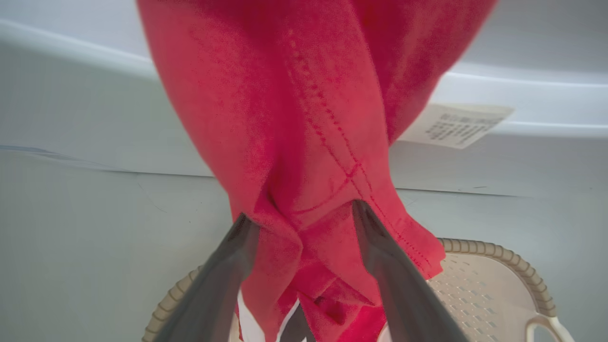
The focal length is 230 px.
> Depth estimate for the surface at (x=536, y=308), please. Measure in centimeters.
15
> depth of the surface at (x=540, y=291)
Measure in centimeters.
15
